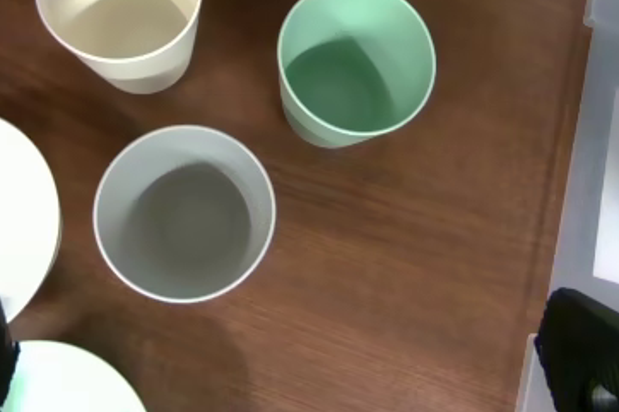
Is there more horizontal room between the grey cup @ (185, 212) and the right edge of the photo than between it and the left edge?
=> yes
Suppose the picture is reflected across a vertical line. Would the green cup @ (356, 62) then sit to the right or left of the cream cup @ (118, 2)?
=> left
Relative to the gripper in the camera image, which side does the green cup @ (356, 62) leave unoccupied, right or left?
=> left
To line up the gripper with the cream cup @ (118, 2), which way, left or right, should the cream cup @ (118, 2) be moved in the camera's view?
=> right
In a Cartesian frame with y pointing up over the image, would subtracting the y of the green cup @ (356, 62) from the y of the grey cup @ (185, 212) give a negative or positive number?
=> negative
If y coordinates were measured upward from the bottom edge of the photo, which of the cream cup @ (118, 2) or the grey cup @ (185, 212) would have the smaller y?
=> the grey cup
